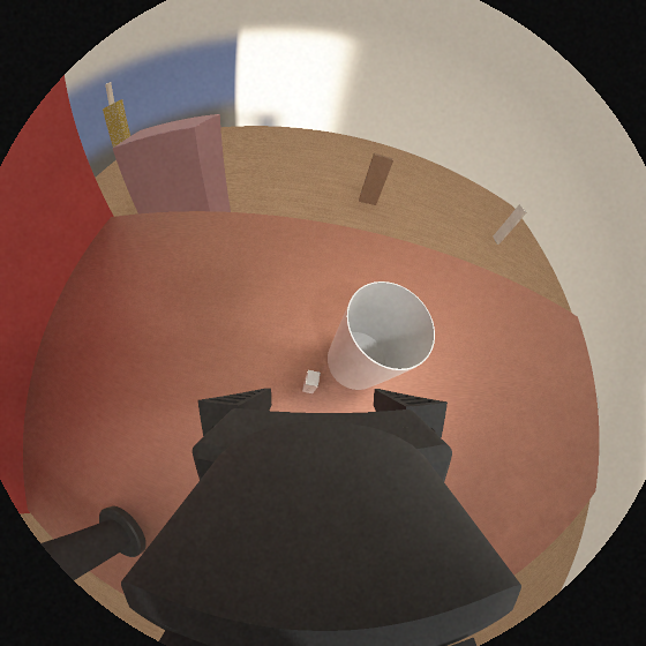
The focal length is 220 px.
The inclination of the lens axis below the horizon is 62 deg.
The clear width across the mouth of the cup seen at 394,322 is 10 centimetres.
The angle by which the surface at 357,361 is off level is 89 deg.
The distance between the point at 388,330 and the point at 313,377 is 13 centimetres.
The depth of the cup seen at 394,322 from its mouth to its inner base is 12 centimetres.
